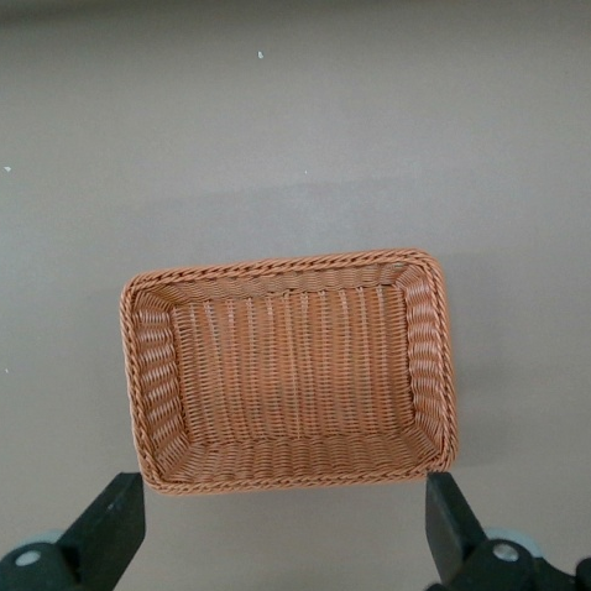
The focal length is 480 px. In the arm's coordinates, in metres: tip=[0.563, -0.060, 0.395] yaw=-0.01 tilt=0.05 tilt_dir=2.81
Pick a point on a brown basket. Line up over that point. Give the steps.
Brown basket: at (301, 371)
Spot straight below the gripper: (325, 333)
Error right in the picture ≈ -0.029 m
Error up in the picture ≈ -0.044 m
Picture right, in the arm's axes = (cos(yaw), sin(yaw)) = (cos(-0.01), sin(-0.01)) = (1.000, -0.010)
Picture up, in the arm's axes = (-sin(yaw), cos(yaw)) = (0.010, 1.000)
Move = error right · picture right + error up · picture up = -0.029 · (1.000, -0.010) + (-0.044) · (0.010, 1.000) = (-0.029, -0.044) m
New position = tip + move = (0.563, -0.060) + (-0.029, -0.044) = (0.534, -0.104) m
Distance to move = √((-0.029)² + (-0.044)²) = 0.053 m
Already lined up (within 0.02 m)? 0.053 ≥ 0.02, so no
